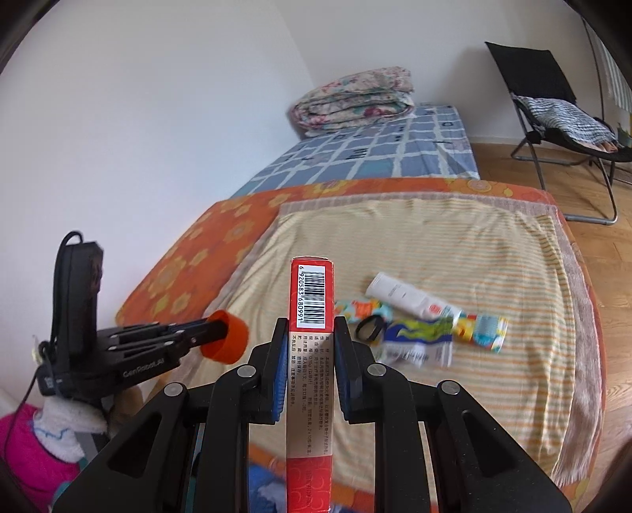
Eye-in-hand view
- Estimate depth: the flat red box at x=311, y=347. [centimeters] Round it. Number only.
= 10
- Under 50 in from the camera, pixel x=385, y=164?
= Yep
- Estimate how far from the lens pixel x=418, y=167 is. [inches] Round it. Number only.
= 24
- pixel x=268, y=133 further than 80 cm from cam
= Yep
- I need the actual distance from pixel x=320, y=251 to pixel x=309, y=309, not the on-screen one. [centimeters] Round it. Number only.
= 33
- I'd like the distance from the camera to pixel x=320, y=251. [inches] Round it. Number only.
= 17
